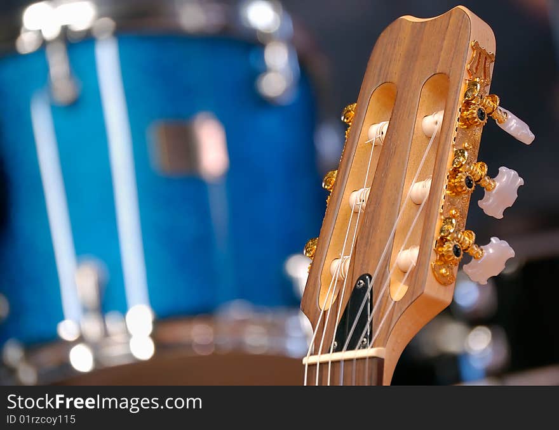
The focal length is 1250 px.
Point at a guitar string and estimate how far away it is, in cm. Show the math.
Position in the image: (342, 262)
Edges: (316, 384), (378, 127)
Size in the image = √((378 - 316)² + (384 - 127)²) = 264 px
Actual size ≈ 14.1 cm
Distance = focal length · actual size / size in the image = 1250 · 14.1 / 264 = 66.8 cm
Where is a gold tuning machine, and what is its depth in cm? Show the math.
Position in the image: (453, 250)
Edges: (441, 283), (455, 219)
Size in the image = √((455 - 441)² + (283 - 219)²) = 66 px
Actual size ≈ 3.2 cm
Distance = focal length · actual size / size in the image = 1250 · 3.2 / 66 = 60.6 cm
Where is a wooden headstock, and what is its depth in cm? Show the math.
Position in the image: (387, 186)
Edges: (347, 382), (458, 6)
Size in the image = √((458 - 347)² + (382 - 6)²) = 392 px
Actual size ≈ 20.4 cm
Distance = focal length · actual size / size in the image = 1250 · 20.4 / 392 = 65.1 cm
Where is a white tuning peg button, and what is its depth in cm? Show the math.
Position in the image: (501, 193)
Edges: (488, 214), (515, 171)
Size in the image = √((515 - 488)² + (214 - 171)²) = 51 px
Actual size ≈ 2.5 cm
Distance = focal length · actual size / size in the image = 1250 · 2.5 / 51 = 61.3 cm
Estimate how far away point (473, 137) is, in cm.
63.7
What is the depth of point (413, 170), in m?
0.655
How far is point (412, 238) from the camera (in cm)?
63.7
